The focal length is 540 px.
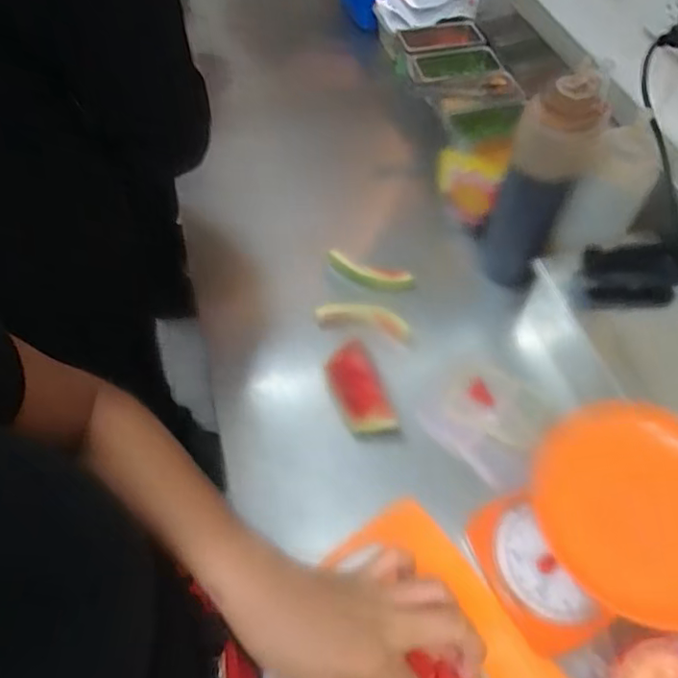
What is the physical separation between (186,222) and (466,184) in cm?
38.5

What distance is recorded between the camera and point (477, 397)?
0.617 meters

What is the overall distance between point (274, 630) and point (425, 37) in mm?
916

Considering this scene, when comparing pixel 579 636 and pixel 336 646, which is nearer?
pixel 336 646

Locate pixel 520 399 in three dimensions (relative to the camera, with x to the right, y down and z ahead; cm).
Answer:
(20.0, 6.8, 60.2)

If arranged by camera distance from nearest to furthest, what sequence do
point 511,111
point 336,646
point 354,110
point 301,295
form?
point 336,646 → point 301,295 → point 511,111 → point 354,110

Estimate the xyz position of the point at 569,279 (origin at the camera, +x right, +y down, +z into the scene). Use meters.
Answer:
(0.276, -0.071, 0.652)

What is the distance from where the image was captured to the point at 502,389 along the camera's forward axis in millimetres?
615

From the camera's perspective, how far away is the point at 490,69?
2.872 ft

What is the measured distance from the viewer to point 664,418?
434 mm

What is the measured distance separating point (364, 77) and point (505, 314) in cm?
55.3

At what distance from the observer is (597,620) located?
0.457 meters

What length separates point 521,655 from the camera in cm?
50.2

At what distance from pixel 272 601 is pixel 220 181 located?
654 millimetres

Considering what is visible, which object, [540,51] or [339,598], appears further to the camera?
[540,51]

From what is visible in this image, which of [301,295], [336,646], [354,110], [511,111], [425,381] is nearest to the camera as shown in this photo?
[336,646]

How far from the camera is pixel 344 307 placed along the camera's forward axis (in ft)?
2.190

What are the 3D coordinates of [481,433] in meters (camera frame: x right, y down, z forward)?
(0.158, 0.105, 0.602)

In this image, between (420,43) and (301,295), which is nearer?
(301,295)

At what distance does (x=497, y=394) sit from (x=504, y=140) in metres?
0.421

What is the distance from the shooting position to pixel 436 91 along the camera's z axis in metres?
0.847

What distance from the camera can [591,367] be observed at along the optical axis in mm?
644

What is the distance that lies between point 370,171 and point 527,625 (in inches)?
25.17
